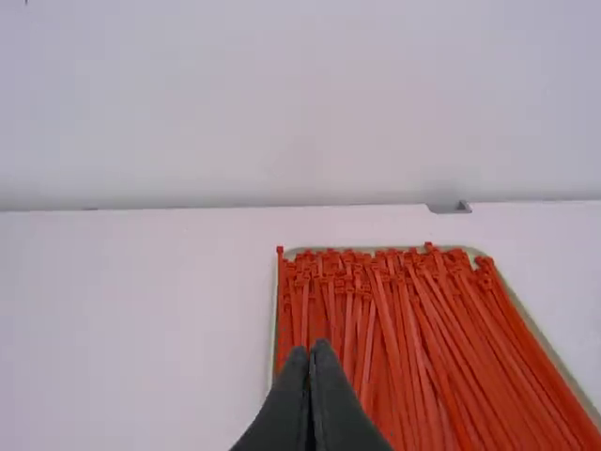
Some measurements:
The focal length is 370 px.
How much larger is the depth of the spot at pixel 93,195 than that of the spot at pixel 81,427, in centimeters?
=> The spot at pixel 93,195 is farther by 28.8 cm.
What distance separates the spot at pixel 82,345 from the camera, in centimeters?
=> Close to 34.9 cm.
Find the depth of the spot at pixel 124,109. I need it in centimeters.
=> Somewhere near 50.6 cm.
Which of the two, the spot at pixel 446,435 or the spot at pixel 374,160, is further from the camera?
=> Probably the spot at pixel 374,160.
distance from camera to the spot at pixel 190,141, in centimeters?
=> Somewhere near 53.6 cm.
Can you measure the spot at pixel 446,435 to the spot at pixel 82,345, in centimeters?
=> The distance is about 33.3 cm.
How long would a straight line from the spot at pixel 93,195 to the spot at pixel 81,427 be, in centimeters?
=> About 39.0 cm.
